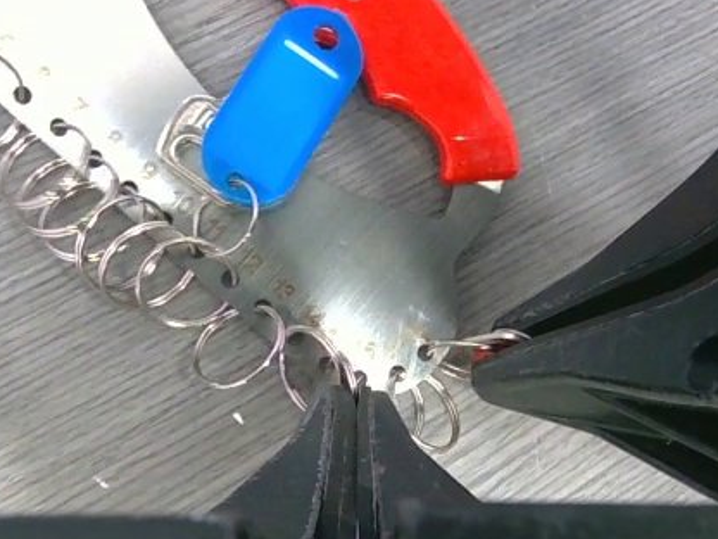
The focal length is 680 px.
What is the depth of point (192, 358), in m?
0.161
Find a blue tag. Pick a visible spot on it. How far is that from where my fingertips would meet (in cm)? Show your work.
Where the fingertips would meet: pixel (353, 404), depth ≈ 14.9 cm
Blue tag: pixel (270, 126), depth ≈ 14.9 cm
Ahead = object depth − fingertip depth = 14.9 − 14.9 = 0.0 cm
Right of the fingertips ≈ -1.8 cm
Down from the fingertips ≈ -6.1 cm
Straight-line distance = √(ahead² + right² + down²) = √(0.0² + (-1.8)² + (-6.1)²) = 6.4 cm
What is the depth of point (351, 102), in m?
0.166
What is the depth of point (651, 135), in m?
0.184
